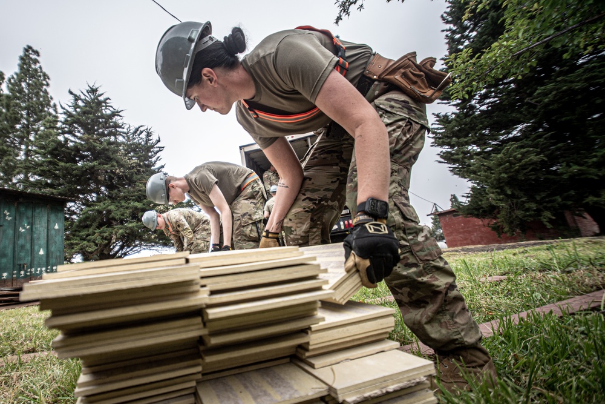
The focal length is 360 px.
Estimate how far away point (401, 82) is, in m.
1.303
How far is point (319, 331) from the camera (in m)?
0.783
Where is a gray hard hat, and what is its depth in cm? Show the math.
Pixel: (181, 54)
Edge pixels: (170, 90), (192, 21)
Size in the image = √((192 - 170)² + (90 - 21)²) = 72 px
Real size ≈ 26.7 cm
Depth = focal length · real size / size in the image = 360 · 26.7 / 72 = 133.5 cm
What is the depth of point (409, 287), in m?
1.078
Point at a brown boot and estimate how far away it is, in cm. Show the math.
Pixel: (466, 366)
Edge pixels: (438, 369), (495, 366)
Size in the image = √((495 - 438)² + (369 - 366)²) = 57 px
Real size ≈ 15.9 cm
Depth = focal length · real size / size in the image = 360 · 15.9 / 57 = 100.4 cm
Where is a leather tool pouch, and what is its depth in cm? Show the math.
Pixel: (410, 76)
Edge pixels: (368, 63), (446, 86)
Size in the image = √((446 - 368)² + (86 - 63)²) = 81 px
Real size ≈ 30.1 cm
Depth = focal length · real size / size in the image = 360 · 30.1 / 81 = 133.8 cm
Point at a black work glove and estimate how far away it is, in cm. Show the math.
Pixel: (371, 252)
Edge pixels: (370, 221), (372, 287)
Size in the image = √((372 - 370)² + (287 - 221)²) = 66 px
Real size ≈ 16.4 cm
Depth = focal length · real size / size in the image = 360 · 16.4 / 66 = 89.5 cm
